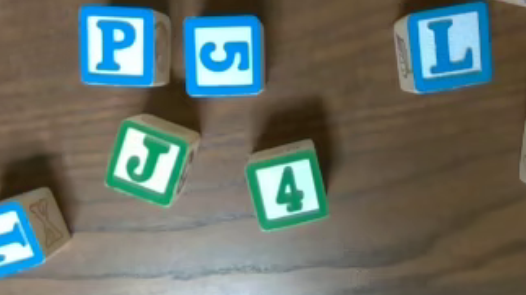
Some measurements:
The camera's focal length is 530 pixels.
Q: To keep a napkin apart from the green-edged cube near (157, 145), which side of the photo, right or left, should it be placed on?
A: Right
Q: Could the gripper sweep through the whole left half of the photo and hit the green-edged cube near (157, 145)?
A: Yes
